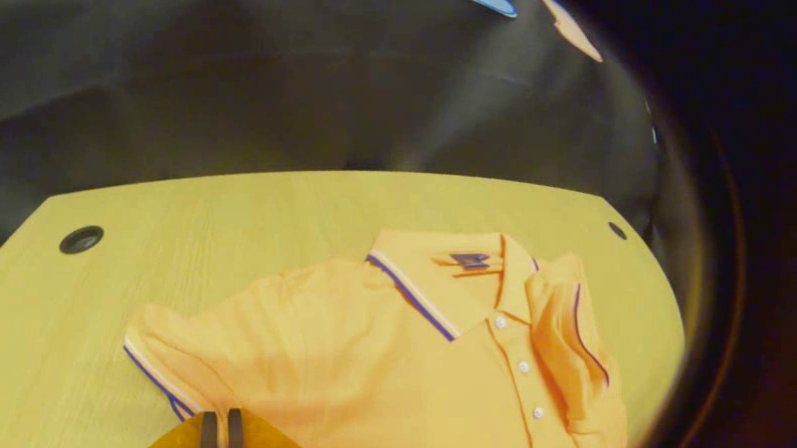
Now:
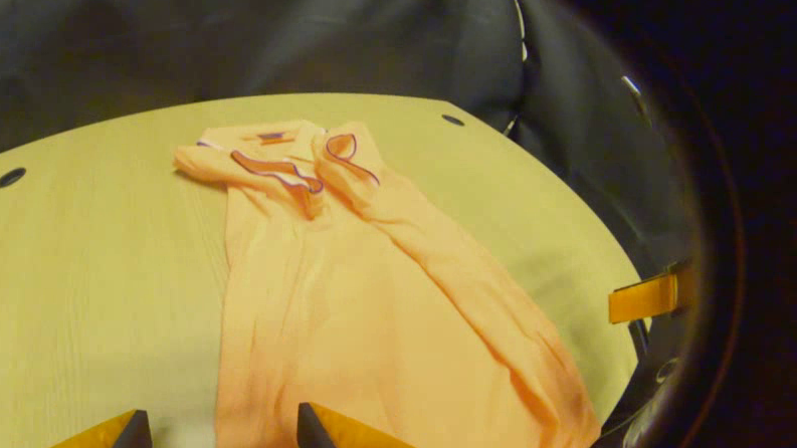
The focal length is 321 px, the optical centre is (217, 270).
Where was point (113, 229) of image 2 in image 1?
hidden
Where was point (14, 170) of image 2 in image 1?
[87, 228]
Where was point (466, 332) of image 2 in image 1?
out of view
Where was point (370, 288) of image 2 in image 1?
out of view
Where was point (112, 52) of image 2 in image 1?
[242, 76]
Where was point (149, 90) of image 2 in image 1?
[289, 139]
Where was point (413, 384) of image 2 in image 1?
out of view
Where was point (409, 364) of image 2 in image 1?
out of view
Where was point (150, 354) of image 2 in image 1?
out of view
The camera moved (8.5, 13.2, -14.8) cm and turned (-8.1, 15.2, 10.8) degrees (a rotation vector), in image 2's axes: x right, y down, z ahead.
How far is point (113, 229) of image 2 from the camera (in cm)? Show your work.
Match in image 1: hidden, so can't triangulate
Depth by eye ≈ 31.9 cm
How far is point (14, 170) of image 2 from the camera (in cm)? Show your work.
Match in image 1: (87, 228)
Lens distortion: too large to triangulate
Depth by eye ≈ 47.7 cm
